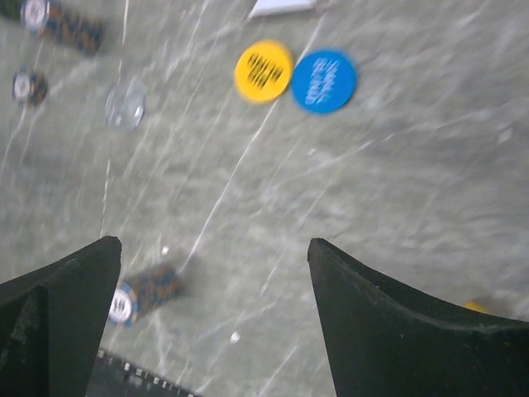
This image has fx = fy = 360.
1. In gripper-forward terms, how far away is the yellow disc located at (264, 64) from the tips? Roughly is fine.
Looks like 198 mm.
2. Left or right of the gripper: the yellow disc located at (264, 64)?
Right, that's it.
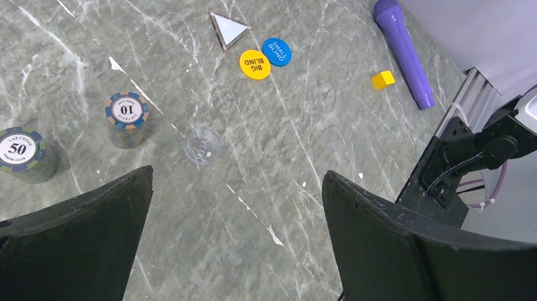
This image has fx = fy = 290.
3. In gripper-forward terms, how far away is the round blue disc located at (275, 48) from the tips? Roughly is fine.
Looks like 329 mm.
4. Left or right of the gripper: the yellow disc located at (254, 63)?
Right, that's it.
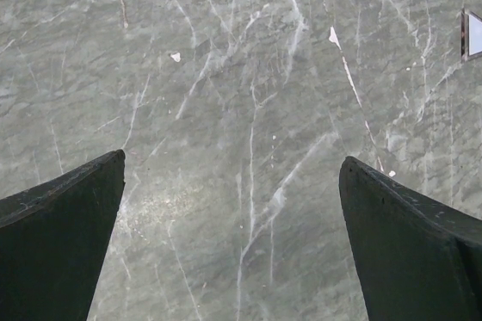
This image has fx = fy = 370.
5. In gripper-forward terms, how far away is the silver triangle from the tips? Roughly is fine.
Looks like 265 mm.
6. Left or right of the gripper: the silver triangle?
Right, that's it.
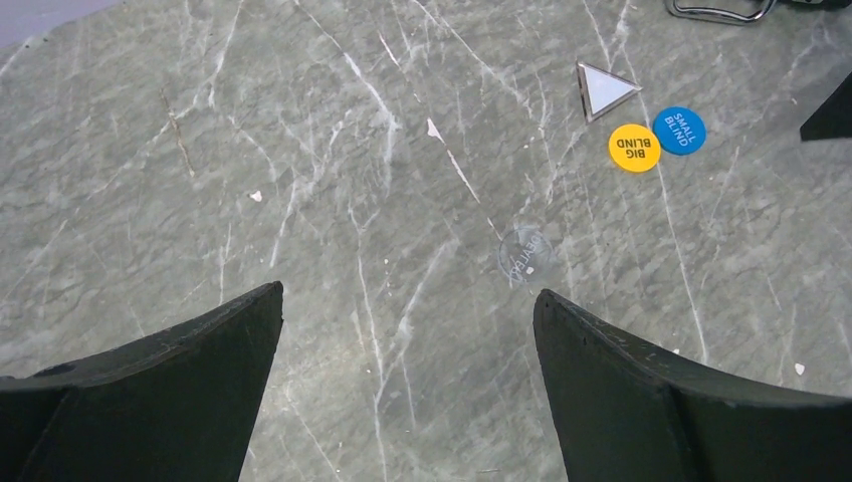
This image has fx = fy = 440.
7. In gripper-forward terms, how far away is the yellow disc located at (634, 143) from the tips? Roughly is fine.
Looks like 259 mm.
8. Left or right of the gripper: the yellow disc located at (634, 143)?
Right, that's it.
